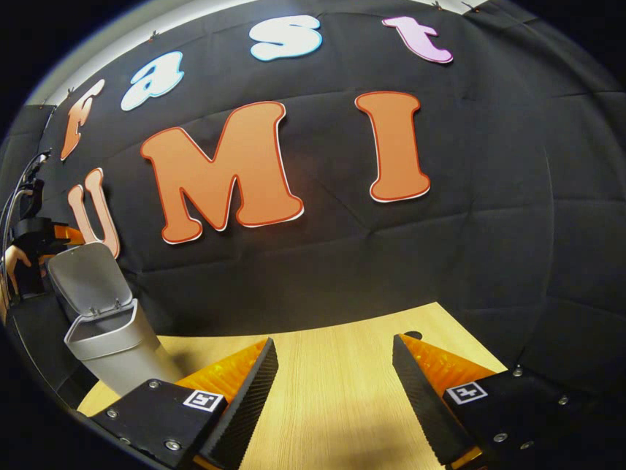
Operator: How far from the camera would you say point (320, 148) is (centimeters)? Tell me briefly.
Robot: The camera is separated from point (320, 148) by 57.9 centimeters.
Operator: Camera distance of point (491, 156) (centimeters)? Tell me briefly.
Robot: The distance between the lens and point (491, 156) is 64.5 centimeters.
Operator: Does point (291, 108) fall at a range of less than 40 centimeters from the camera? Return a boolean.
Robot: false
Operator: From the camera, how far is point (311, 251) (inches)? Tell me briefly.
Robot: The distance between the lens and point (311, 251) is 25.4 inches.
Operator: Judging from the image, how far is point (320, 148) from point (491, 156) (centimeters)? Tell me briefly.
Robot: Taking depth into account, point (320, 148) and point (491, 156) are 65.6 centimeters apart.
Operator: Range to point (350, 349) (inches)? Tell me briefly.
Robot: Point (350, 349) appears at a camera distance of 23.3 inches.
